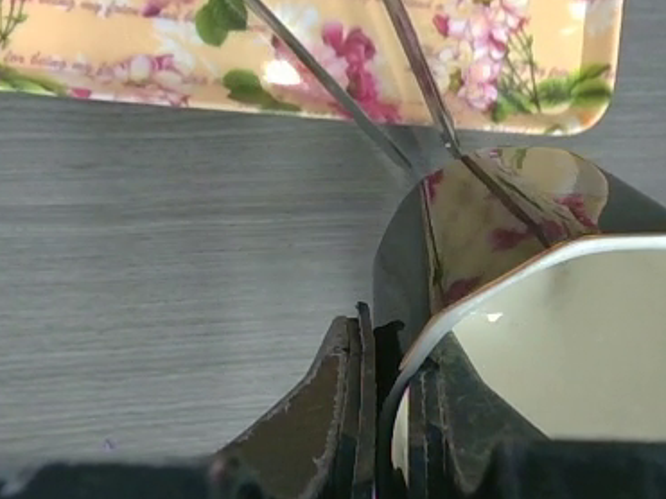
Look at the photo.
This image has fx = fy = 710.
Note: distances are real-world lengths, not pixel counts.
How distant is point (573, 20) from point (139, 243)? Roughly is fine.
Approx. 211 mm
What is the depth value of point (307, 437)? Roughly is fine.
Approx. 86 mm
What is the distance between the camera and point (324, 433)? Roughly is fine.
Approx. 87 mm
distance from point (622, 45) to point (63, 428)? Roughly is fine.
Approx. 296 mm
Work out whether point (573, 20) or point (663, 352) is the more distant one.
Point (573, 20)
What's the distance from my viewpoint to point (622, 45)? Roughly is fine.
Approx. 315 mm
